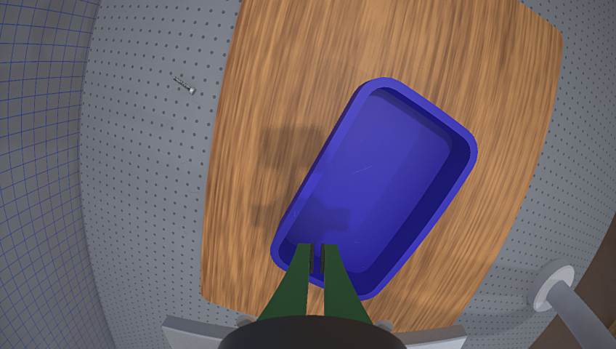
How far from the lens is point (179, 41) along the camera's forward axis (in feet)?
0.742

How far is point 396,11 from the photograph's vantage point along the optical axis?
20.3 cm

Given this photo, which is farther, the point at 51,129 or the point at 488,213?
the point at 51,129

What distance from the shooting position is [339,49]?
0.716 ft

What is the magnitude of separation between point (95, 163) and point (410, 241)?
1.255ft

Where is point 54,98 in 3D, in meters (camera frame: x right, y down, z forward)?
(-0.432, -0.130, 0.298)

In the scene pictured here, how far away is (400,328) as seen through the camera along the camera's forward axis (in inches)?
12.06

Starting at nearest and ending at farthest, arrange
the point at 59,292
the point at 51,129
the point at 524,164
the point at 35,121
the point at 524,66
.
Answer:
the point at 524,66 → the point at 524,164 → the point at 35,121 → the point at 51,129 → the point at 59,292

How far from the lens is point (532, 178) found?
237 mm

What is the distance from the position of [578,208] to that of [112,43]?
0.649m

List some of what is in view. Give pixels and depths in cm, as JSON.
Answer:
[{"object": "bolt", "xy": [191, 89], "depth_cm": 23.3}, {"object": "tray", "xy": [377, 185], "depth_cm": 24.8}]

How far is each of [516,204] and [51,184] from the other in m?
0.724

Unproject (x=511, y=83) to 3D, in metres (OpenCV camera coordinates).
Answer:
(0.209, -0.094, 0.209)

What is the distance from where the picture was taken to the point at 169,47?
22.8 cm

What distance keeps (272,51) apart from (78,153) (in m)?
0.466

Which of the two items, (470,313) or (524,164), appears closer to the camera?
(524,164)

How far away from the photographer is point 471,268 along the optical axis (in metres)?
0.273

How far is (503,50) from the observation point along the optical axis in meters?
0.200
